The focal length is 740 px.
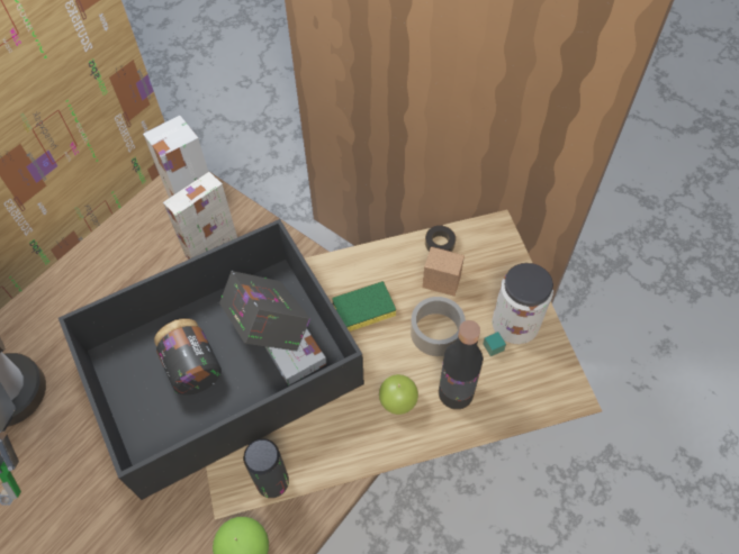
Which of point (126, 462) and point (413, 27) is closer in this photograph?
point (126, 462)

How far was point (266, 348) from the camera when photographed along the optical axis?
4.236 feet

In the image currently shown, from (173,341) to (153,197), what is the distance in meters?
0.392

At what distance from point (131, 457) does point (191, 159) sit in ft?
1.735

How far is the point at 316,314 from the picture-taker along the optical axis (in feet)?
4.350

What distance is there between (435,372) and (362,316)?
6.30 inches

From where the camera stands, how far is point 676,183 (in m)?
2.260

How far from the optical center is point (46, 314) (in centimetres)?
133.8

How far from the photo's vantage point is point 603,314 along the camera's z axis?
2.028 meters

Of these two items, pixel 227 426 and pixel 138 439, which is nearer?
pixel 227 426

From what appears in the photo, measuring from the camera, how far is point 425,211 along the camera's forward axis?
177.2 cm

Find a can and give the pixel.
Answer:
(266,468)

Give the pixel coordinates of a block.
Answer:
(494,344)

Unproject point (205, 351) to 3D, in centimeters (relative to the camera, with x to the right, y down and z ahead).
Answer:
(-27.0, 12.2, 121.2)

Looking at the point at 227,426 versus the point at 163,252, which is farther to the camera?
the point at 163,252

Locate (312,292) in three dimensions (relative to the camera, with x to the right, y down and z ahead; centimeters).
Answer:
(-10.0, 2.7, 128.6)

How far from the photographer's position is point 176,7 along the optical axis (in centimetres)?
272.3

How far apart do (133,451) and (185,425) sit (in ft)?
0.295

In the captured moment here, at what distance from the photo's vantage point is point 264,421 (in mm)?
1166

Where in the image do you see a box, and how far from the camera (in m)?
(263, 311), 1.153 m
